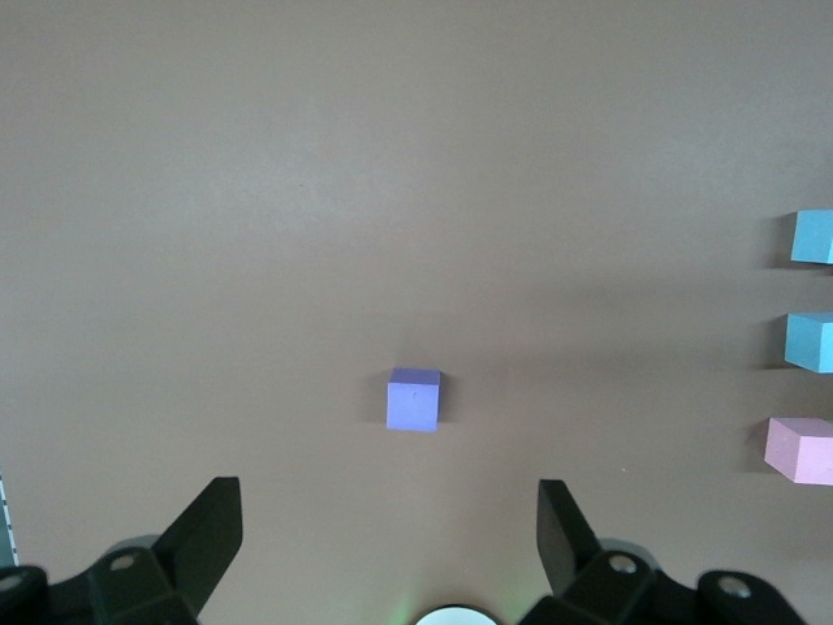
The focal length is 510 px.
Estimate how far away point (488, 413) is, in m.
0.661
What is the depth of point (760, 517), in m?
0.662
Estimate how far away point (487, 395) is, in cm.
65.6
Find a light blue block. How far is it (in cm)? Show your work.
Location: (814, 224)
Endpoints: (812, 210), (812, 262)
Span in the image = 262 - 210 = 52 px
Real span ≈ 5.9 cm
Distance = focal length × real span / span in the image = 510 × 5.9 / 52 = 57.9 cm
